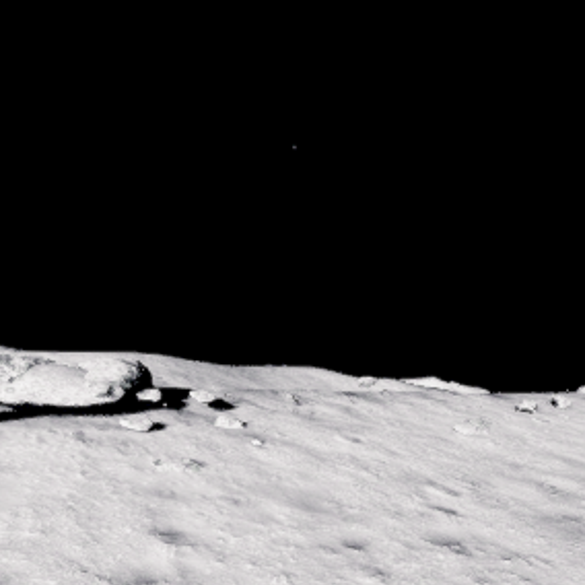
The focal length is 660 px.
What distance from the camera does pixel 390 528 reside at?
9.01 m

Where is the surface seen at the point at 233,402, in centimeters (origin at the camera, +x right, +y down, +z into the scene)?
(-118, 260, 1519)

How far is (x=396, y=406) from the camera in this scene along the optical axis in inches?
645

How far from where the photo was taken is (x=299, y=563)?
7.89 metres

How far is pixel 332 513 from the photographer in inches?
368

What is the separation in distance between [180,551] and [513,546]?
457 cm

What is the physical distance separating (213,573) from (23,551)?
2000 mm

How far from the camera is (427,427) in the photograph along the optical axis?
48.2 feet

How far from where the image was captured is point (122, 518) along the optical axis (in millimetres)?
8638

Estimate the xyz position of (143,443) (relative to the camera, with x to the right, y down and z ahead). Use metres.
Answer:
(-2.32, 2.59, 11.32)

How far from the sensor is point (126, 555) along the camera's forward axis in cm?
774

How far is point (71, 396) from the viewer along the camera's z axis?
1234cm

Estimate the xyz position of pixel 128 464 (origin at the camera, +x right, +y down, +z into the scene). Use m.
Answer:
(-2.34, 2.68, 10.38)

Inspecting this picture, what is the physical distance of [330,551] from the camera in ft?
27.0
